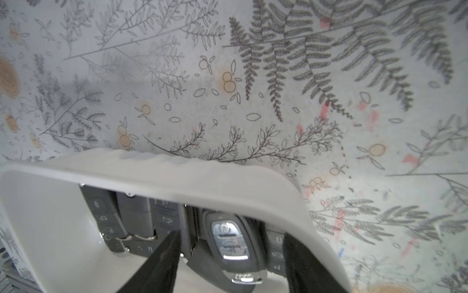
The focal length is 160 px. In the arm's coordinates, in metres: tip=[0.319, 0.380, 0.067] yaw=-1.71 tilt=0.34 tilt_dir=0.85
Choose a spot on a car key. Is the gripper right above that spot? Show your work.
Car key: pixel (232, 243)
Spot straight below the gripper: (248, 193)
Gap right in the picture: about -0.007 m
Gap up in the picture: about -0.024 m
Picture right, in the arm's axes = (cos(yaw), sin(yaw)) = (cos(-1.71), sin(-1.71)) = (-0.139, -0.990)
Picture up, in the arm's axes = (-sin(yaw), cos(yaw)) = (0.990, -0.139)
Move = gap right * picture right + gap up * picture up = -0.007 * (-0.139, -0.990) + (-0.024) * (0.990, -0.139) = (-0.023, 0.010) m
Target = tip + move = (0.319, 0.380) + (-0.023, 0.010) = (0.296, 0.390) m
Length of the move = sqrt((-0.023)^2 + 0.010^2) = 0.025 m
Lined up (within 0.02 m)? 0.025 >= 0.02, so no
